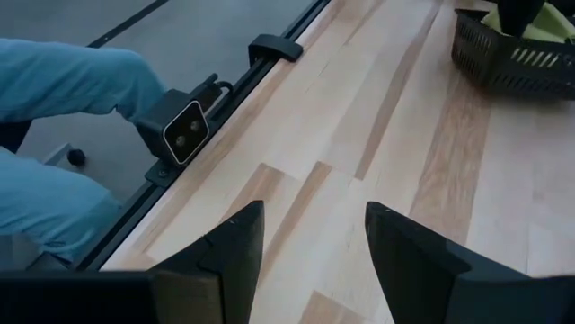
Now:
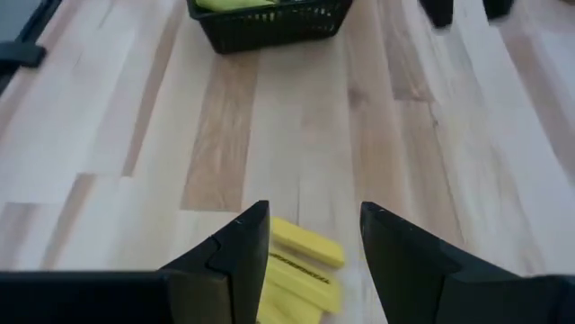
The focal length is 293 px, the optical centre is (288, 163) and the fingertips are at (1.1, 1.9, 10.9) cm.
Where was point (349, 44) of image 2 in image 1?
out of view
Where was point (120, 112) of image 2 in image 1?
[358, 120]
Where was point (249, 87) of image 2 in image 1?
[479, 140]
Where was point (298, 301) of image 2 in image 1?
out of view
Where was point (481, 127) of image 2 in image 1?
out of view
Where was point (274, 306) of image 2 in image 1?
out of view
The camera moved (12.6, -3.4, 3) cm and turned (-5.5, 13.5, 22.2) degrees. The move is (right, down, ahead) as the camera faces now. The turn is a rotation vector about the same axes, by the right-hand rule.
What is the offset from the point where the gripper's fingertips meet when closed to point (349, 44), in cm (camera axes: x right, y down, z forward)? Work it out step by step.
Match in image 1: out of view, so can't triangulate
Depth ≈ 31.1 cm
Right of the camera = (x - centre x) × depth / focal length = (349 - 288) × 31.1 / 293 = 6.5 cm
Down from the camera = (y - centre y) × depth / focal length = (44 - 163) × 31.1 / 293 = -12.6 cm
From the fingertips = (right, down, depth) - fingertips = (6.5, -12.6, 31.1) - (1.1, 1.9, 10.9) = (5.4, -14.5, 20.2) cm
Between the fingers? no
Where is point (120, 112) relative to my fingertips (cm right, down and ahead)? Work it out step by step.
Match in image 1: (358, 120)
Lens distortion: small
Without the rotation = (358, 120) rotated by (5.5, -13.5, -22.2) degrees = (263, 82)
Parallax in x = 263 - 120 = 143 px
Pixels from centre = 263 - 288 = -25 px
Depth = (focal length × move right - pixels from centre × move ahead) / parallax = (293 × 12.6 - (-25) × 3) / 143 = (3691.8 - (-75)) / 143 = 3766.8 / 143 = 26.3 cm
Right of the camera = (x - centre x) × depth / focal length = (120 - 288) × 26.3 / 293 = -15.1 cm
Down from the camera = (y - centre y) × depth / focal length = (112 - 163) × 26.3 / 293 = -4.6 cm
From the fingertips = (right, down, depth) - fingertips = (-15.1, -4.6, 26.3) - (1.1, 1.9, 10.9) = (-16.2, -6.5, 15.4) cm
Between the fingers? no
